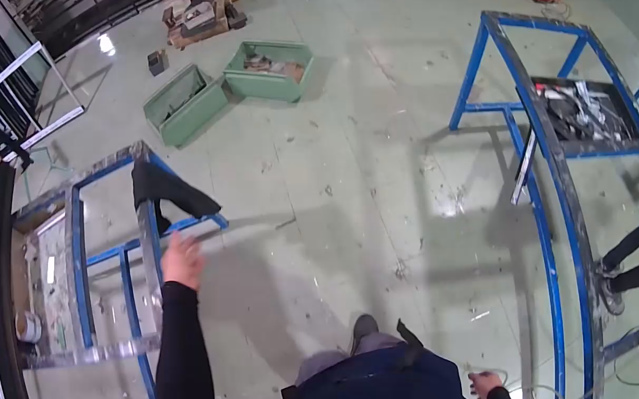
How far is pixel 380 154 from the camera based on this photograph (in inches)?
67.40

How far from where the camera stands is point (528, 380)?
3.803ft

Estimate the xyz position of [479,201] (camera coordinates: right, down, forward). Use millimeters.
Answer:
(825, 19, 1532)

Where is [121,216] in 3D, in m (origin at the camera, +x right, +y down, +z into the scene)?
(-1.275, 0.129, 1.812)

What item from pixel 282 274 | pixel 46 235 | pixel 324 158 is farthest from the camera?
pixel 324 158

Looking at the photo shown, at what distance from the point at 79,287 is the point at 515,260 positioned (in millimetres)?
1830

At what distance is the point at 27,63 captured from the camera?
2431 mm

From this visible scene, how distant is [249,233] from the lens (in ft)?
5.35

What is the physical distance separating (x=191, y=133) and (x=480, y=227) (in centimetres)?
176.8

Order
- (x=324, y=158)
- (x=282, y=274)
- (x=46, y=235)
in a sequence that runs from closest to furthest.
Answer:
(x=46, y=235) < (x=282, y=274) < (x=324, y=158)

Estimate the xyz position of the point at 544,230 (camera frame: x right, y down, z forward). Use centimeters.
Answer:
(104.5, 16.4, 124.7)

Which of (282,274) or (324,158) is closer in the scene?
(282,274)

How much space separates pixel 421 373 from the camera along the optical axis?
1.549 ft

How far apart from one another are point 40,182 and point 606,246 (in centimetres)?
394.2

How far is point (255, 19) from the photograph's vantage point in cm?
234.8

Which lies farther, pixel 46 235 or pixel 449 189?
pixel 449 189

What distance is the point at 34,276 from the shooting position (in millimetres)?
889

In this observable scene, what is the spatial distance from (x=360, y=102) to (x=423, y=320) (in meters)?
1.24

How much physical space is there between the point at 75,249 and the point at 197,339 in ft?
2.23

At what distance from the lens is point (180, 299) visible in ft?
1.67

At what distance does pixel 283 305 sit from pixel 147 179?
87.5 centimetres

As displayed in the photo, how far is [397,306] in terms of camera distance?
55.18 inches
